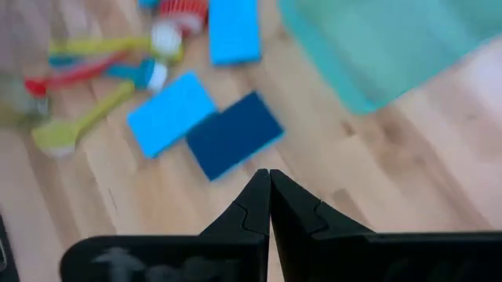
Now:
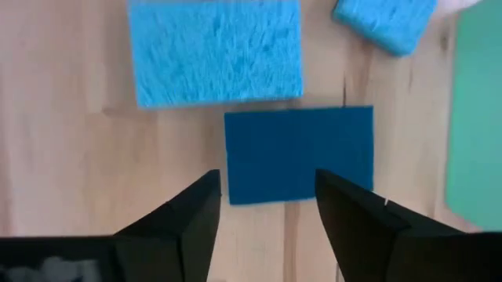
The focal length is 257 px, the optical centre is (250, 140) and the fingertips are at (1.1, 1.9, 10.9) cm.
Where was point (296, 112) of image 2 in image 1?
[219, 116]
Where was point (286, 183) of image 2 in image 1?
[235, 151]
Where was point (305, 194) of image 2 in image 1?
[248, 151]
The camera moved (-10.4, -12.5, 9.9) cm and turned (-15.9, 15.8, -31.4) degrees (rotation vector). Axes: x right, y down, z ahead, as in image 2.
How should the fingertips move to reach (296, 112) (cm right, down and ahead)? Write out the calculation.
Match in image 1: (219, 116)
Lens distortion: small
With the camera's turn undone = (219, 116) rotated by (15.9, -15.8, 31.4) degrees = (182, 3)
Disparity in x = 182 - 296 = -114 px
Pixels from centre = 182 - 250 = -68 px
Depth = (focal length · move right - pixels from centre · move ahead) / disparity = (257 · (-10.4) - (-68) · 9.9) / (-114) = (-2672.8 - (-673.2)) / (-114) = -1999.6 / (-114) = 17.5 cm
Right of the camera = (x - centre x) · depth / focal length = (296 - 250) · 17.5 / 257 = 3.1 cm
Down from the camera = (y - centre y) · depth / focal length = (112 - 140) · 17.5 / 257 = -1.9 cm
Offset = (right, down, depth) - fingertips = (3.1, -1.9, 17.5) - (1.1, 1.9, 10.9) = (2.0, -3.8, 6.6) cm
Between the fingers? no
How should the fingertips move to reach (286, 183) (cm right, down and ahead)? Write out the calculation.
Match in image 1: (235, 151)
Lens distortion: small
With the camera's turn undone = (235, 151) rotated by (15.9, -15.8, 31.4) degrees = (179, 50)
Disparity in y = 50 - 183 = -133 px
Pixels from centre = 50 - 140 = -90 px
Depth = (focal length · move down - pixels from centre · move ahead) / disparity = (257 · (-12.5) - (-90) · 9.9) / (-133) = (-3212.5 - (-891)) / (-133) = -2321.5 / (-133) = 17.5 cm
Right of the camera = (x - centre x) · depth / focal length = (286 - 250) · 17.5 / 257 = 2.5 cm
Down from the camera = (y - centre y) · depth / focal length = (183 - 140) · 17.5 / 257 = 2.9 cm
Offset = (right, down, depth) - fingertips = (2.5, 2.9, 17.5) - (1.1, 1.9, 10.9) = (1.4, 1.0, 6.6) cm
Between the fingers? no
